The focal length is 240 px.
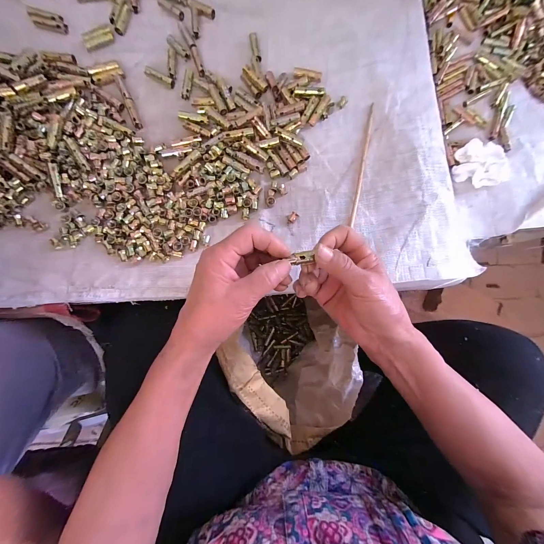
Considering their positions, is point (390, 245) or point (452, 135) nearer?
point (390, 245)

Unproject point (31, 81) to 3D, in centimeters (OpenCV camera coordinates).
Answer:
(-30.8, -24.3, 31.2)

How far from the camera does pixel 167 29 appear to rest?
355 millimetres

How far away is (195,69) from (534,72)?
1.638 ft

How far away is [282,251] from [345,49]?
0.346 m

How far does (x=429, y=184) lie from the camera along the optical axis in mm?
316

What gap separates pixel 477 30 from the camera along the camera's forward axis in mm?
380

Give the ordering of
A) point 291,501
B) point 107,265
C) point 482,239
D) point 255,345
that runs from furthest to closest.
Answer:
point 255,345, point 482,239, point 107,265, point 291,501

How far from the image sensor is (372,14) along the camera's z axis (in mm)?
352

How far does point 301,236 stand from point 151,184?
0.209 meters

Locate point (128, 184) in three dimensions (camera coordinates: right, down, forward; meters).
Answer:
(-0.186, -0.113, 0.317)

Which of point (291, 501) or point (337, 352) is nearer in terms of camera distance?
point (291, 501)

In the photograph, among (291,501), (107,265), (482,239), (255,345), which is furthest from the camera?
(255,345)

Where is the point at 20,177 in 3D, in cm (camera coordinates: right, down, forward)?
(-31.8, -11.9, 30.9)

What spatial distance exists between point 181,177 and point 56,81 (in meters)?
0.208

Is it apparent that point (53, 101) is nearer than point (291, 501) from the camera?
No

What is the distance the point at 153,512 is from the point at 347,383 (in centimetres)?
28.7

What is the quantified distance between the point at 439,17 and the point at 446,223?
34.8 centimetres

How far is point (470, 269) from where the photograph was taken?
0.319 m

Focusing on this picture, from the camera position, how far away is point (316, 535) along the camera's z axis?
21.2 centimetres

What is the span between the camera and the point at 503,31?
37.4 cm

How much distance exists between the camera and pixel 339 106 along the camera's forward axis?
347 mm

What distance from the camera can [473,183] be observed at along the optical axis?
34.7 centimetres
